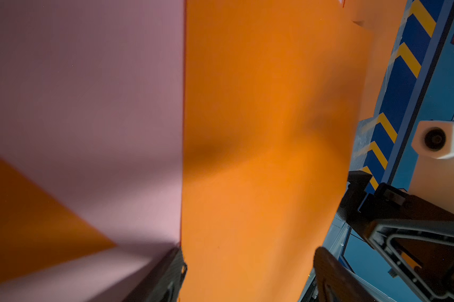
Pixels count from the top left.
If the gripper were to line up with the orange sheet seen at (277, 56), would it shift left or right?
Right.
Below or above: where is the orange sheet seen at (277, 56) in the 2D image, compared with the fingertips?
Above.
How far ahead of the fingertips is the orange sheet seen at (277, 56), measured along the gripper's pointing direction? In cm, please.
4.9 cm.
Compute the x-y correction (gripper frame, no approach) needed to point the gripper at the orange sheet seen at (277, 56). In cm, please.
1.5 cm to the right / 9.0 cm up.
